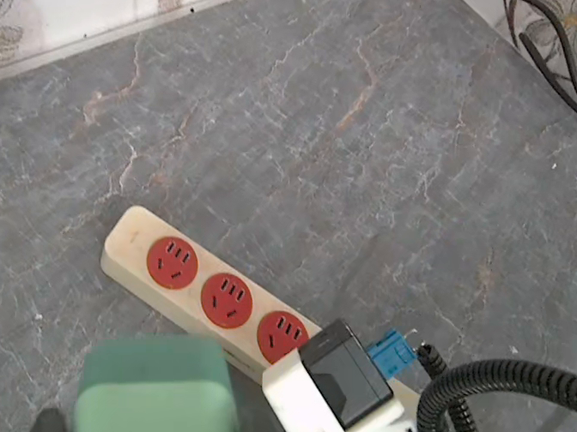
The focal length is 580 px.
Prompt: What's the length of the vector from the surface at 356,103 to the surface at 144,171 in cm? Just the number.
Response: 22.9

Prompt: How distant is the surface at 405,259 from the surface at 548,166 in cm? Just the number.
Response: 20.6

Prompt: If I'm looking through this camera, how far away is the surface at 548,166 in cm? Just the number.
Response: 63.2

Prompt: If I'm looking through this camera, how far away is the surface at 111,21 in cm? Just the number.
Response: 54.2

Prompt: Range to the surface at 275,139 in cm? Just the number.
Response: 52.8

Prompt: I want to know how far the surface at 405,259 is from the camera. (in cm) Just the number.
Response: 52.1

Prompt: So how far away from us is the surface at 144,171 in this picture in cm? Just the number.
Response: 46.5

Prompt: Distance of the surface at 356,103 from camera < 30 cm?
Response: no

